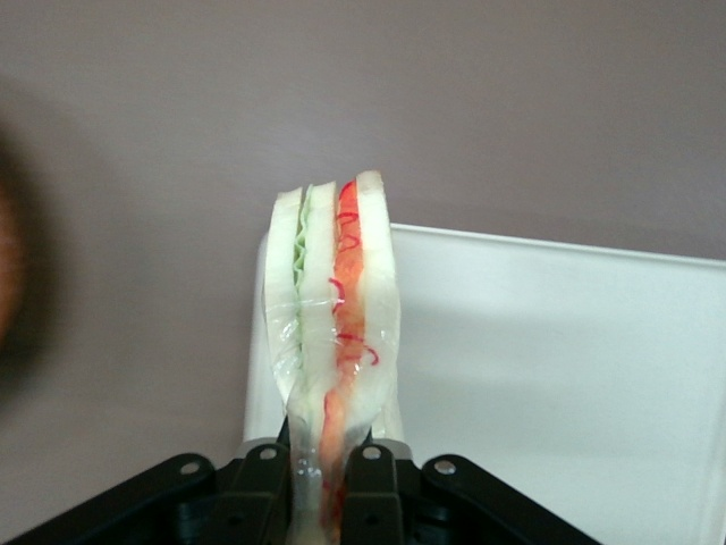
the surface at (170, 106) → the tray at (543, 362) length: 0.333 m
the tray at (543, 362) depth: 0.334 m
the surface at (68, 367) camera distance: 0.330 m
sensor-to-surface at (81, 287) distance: 0.323 m
